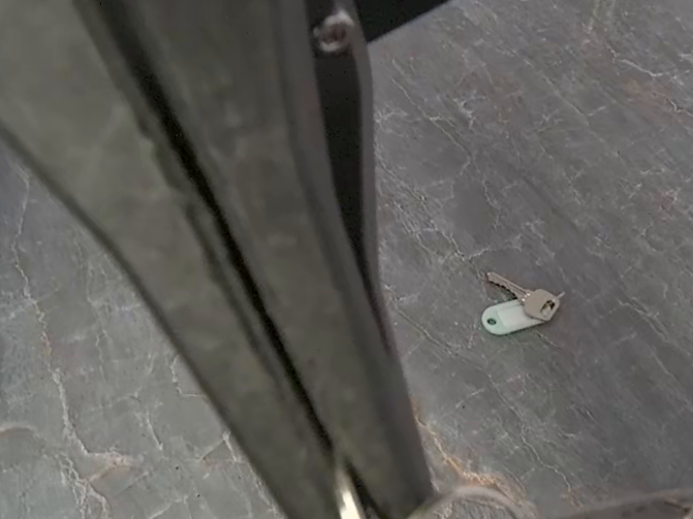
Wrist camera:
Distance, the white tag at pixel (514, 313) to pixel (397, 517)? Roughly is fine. I get 397 millimeters.
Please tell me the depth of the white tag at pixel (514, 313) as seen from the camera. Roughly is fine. It's roughly 451 millimeters from the lens.
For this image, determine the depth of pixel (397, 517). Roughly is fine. The depth is 69 millimeters.
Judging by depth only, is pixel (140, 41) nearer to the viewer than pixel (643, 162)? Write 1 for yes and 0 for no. 1
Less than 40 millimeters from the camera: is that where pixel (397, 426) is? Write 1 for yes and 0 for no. 0
